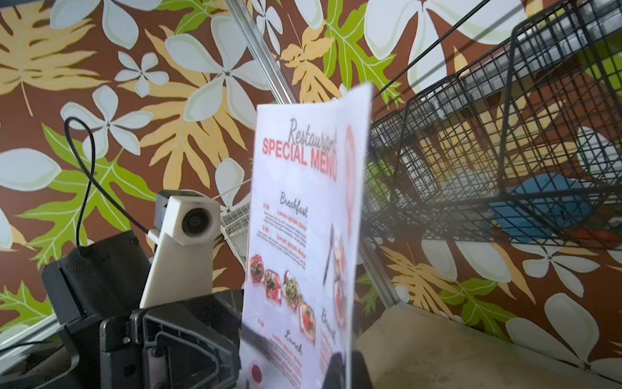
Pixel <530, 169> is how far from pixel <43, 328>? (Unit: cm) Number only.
81.8
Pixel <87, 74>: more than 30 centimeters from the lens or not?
yes
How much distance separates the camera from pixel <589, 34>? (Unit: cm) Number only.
19.2
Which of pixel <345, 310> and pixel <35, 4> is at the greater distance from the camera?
pixel <35, 4>
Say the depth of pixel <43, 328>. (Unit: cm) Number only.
57.7
